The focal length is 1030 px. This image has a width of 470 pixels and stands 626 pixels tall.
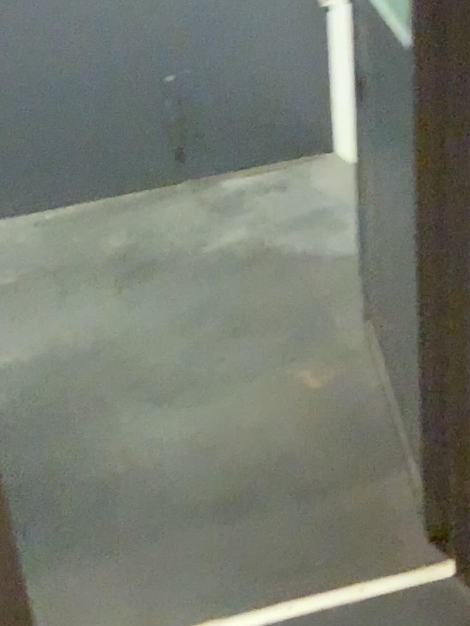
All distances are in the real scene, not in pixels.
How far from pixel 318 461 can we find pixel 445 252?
2.46 ft

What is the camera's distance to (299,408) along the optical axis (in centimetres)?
268

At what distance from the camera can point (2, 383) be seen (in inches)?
114

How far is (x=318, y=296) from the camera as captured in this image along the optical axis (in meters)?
3.19

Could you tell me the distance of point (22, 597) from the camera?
199cm

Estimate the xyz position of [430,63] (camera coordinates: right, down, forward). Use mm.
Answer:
(339, -434, 1792)

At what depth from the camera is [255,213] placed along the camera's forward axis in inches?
150

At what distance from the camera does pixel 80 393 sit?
9.29 ft

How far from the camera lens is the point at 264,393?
276 cm

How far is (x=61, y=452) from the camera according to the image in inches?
103

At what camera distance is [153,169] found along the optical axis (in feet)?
13.5

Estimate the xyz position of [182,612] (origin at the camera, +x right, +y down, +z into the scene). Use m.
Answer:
(-0.11, 0.60, 2.11)

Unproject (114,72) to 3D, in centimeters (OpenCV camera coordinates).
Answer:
(-46, -92, 389)
